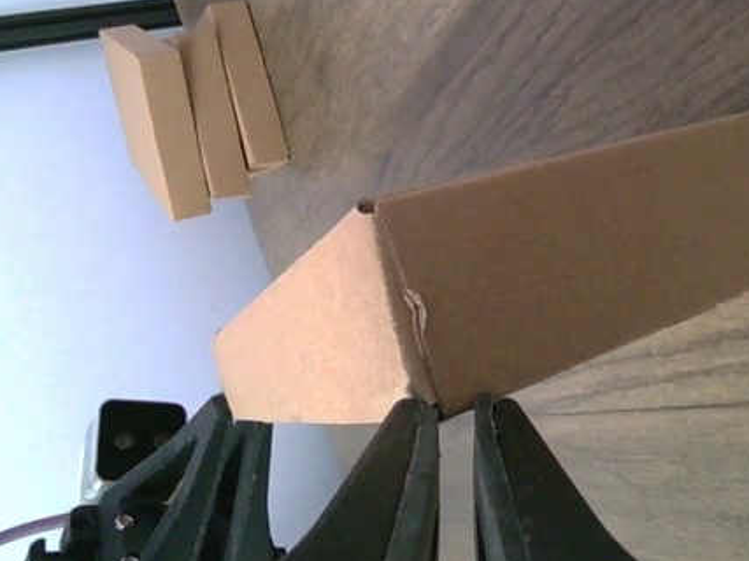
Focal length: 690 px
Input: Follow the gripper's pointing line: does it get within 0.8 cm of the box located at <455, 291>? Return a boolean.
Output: false
